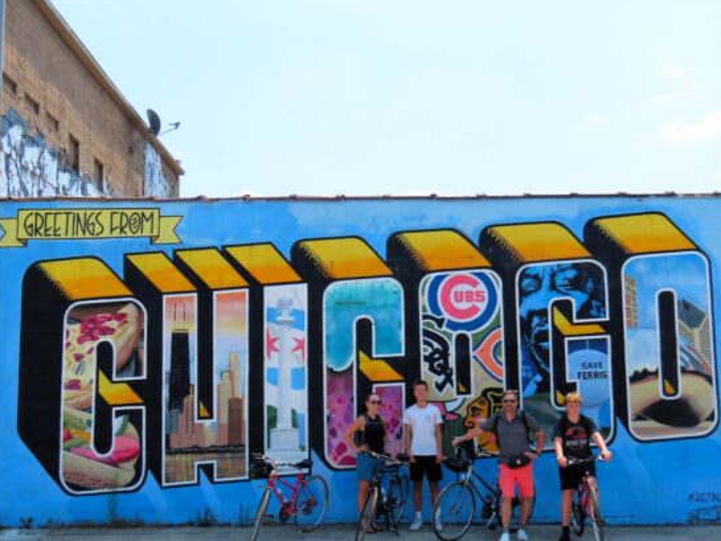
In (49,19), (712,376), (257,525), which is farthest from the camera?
(49,19)

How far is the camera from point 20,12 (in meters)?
13.6

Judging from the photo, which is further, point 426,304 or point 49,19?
point 49,19

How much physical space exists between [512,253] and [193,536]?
208 inches

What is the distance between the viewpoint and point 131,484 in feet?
32.3

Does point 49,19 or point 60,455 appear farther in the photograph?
point 49,19

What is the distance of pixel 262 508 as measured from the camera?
8790 millimetres

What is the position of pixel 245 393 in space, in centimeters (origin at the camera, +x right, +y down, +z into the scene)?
(-146, 156, 1001)

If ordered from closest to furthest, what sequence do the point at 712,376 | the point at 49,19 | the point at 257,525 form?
the point at 257,525 < the point at 712,376 < the point at 49,19

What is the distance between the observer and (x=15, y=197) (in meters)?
10.3

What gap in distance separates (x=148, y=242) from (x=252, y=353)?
1975 millimetres

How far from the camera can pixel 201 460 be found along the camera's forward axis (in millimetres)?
9899

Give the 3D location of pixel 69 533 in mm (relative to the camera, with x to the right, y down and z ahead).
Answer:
(-3511, 3176, 9464)

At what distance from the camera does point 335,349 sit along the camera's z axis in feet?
33.2

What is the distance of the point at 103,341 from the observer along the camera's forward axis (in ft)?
33.1

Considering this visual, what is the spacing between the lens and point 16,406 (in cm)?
989

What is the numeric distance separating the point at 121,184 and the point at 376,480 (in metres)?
12.1

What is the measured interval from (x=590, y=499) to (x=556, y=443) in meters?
0.69

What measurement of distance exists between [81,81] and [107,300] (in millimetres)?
8209

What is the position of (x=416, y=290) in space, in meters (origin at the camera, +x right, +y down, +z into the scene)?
(0.72, 0.26, 10.21)

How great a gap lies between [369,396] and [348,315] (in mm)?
1093

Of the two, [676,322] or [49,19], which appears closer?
[676,322]

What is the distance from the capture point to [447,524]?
30.5ft
